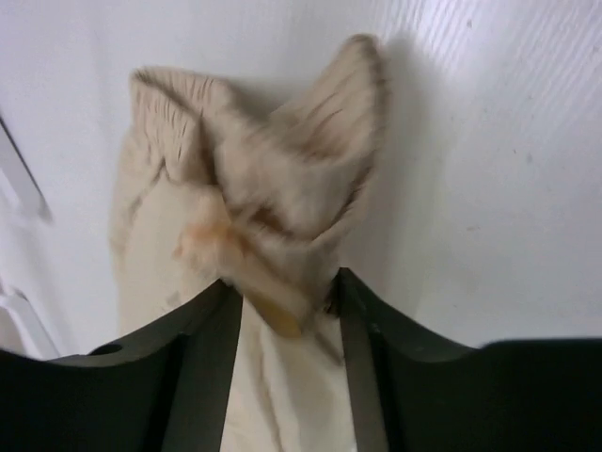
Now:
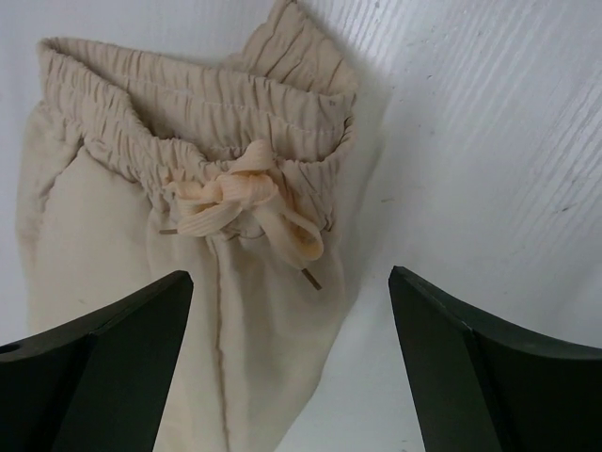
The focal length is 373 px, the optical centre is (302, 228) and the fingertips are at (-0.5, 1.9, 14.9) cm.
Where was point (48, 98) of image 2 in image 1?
[137, 124]
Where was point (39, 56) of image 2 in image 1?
[130, 88]
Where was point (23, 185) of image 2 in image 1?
[116, 200]
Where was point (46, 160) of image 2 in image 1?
[134, 179]
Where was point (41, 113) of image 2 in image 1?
[132, 136]
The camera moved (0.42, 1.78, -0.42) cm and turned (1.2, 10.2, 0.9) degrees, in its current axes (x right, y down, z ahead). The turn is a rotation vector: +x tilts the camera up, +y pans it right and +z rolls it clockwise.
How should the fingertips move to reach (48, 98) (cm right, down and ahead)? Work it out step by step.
Same point in image 1: (137, 124)
Lens distortion: small
Corrected for the turn = (137, 124) rotated by (-1.2, -10.2, -0.9) degrees = (49, 125)
Disparity in y = 125 - 98 = 27 px
Pixels from centre = 125 - 228 = -103 px
Depth = (focal length * move down - pixels from centre * move ahead) / disparity = (373 * 1.78 - (-103) * (-0.42)) / 27 = (663.94 - 43.26) / 27 = 620.68 / 27 = 23.0 cm
Right of the camera: about -15.9 cm
Down from the camera: about -8.2 cm
From the fingertips = (right, down, depth) - fingertips = (-15.9, -8.2, 23.0) - (-0.5, 1.9, 14.9) = (-15.4, -10.1, 8.1) cm
Would closing now pinch that exact spot? no
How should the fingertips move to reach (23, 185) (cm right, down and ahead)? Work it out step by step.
Same point in image 1: (116, 200)
Lens distortion: small
Corrected for the turn = (116, 200) rotated by (-1.2, -10.2, -0.9) degrees = (24, 209)
Disparity in y = 209 - 185 = 24 px
Pixels from centre = 209 - 228 = -19 px
Depth = (focal length * move down - pixels from centre * move ahead) / disparity = (373 * 1.78 - (-19) * (-0.42)) / 24 = (663.94 - 7.98) / 24 = 655.96 / 24 = 27.3 cm
Right of the camera: about -20.7 cm
Down from the camera: about -3.2 cm
From the fingertips = (right, down, depth) - fingertips = (-20.7, -3.2, 27.3) - (-0.5, 1.9, 14.9) = (-20.2, -5.1, 12.4) cm
Would closing now pinch that exact spot? no
